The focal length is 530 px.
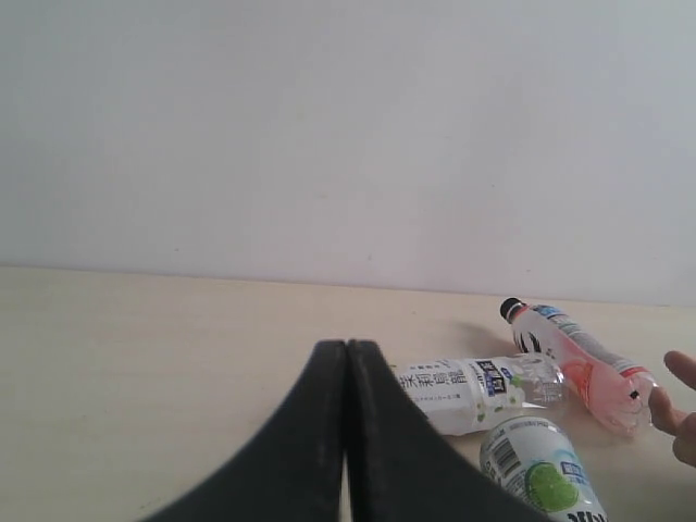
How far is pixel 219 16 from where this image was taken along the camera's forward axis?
56.3 centimetres

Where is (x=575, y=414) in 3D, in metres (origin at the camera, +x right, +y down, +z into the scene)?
(0.231, 0.179, 0.542)

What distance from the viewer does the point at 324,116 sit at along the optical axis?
2.070ft

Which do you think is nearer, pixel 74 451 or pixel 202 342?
pixel 74 451

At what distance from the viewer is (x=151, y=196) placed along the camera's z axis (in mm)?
631

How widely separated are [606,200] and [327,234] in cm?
40.5

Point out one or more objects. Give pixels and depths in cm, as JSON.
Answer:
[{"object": "white-blue bottle", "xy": [480, 392], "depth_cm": 45.5}]

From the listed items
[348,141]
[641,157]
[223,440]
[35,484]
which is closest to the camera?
[35,484]

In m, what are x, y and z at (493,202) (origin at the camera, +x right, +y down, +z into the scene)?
(0.201, -0.047, 0.733)

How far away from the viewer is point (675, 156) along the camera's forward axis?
2.509 ft

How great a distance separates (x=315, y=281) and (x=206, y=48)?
320 millimetres

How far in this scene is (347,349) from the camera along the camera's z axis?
0.11 metres

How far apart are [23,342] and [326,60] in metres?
0.42

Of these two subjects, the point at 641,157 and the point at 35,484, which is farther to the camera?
the point at 641,157

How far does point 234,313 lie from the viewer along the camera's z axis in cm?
61.5

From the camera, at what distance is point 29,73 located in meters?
0.55

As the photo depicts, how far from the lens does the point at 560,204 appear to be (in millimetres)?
758

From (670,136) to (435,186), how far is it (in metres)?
0.34
